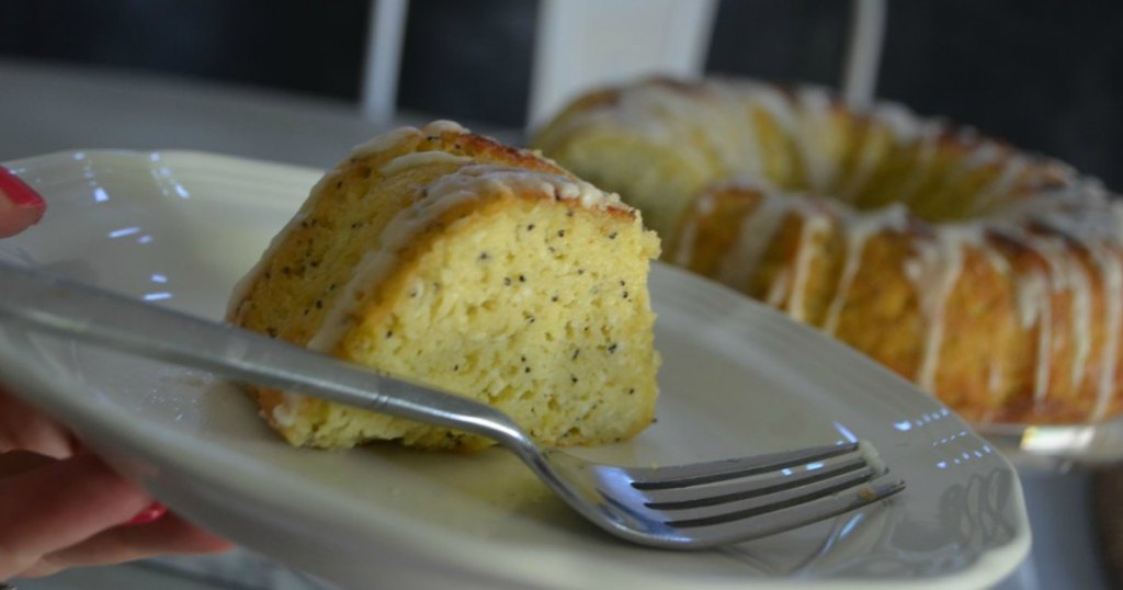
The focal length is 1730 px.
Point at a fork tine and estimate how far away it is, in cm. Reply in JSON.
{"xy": [785, 515], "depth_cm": 32.1}
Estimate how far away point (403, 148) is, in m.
0.374
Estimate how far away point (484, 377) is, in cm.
34.7
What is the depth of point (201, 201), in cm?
41.4
